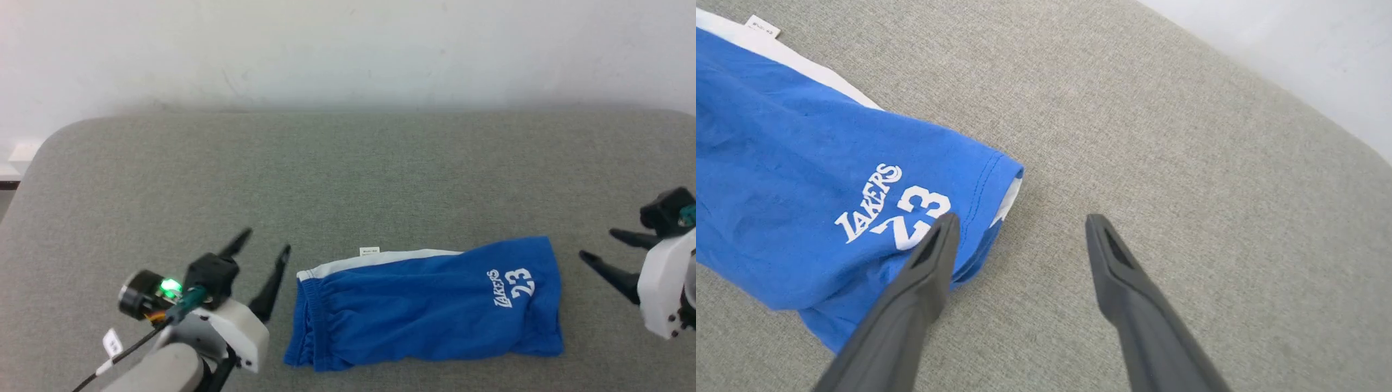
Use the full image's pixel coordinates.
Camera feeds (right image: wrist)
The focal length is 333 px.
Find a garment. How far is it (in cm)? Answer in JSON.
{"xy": [730, 141], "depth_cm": 19.2}
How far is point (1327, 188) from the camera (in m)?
0.284
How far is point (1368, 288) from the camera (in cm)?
25.2
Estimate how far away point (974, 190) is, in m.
0.188
